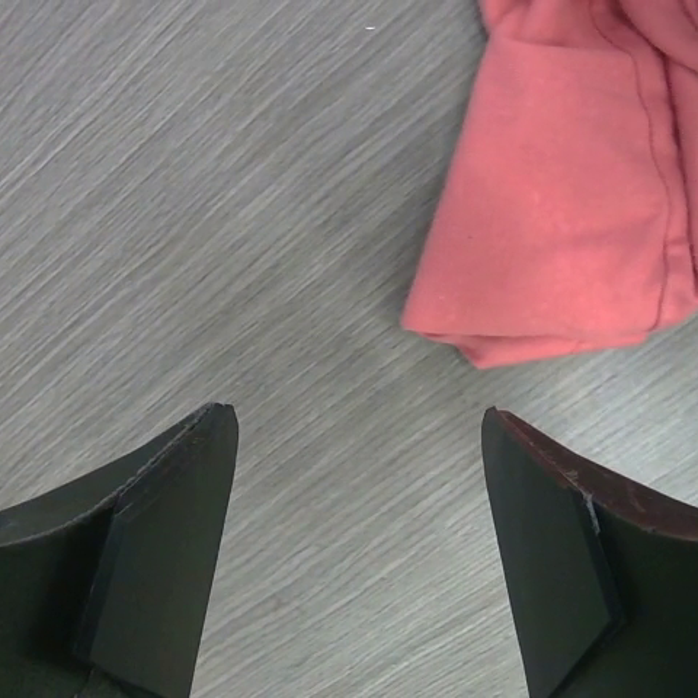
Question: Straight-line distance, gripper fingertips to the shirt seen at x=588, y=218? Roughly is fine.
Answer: Roughly 10 centimeters.

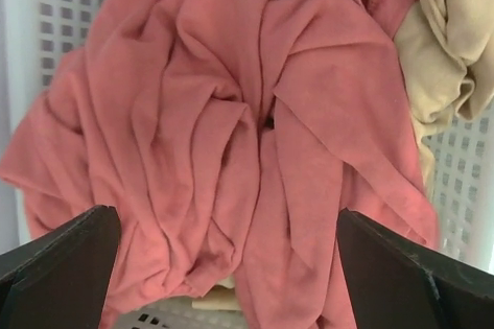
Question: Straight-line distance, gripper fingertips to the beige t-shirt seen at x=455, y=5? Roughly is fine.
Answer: Roughly 12 centimeters.

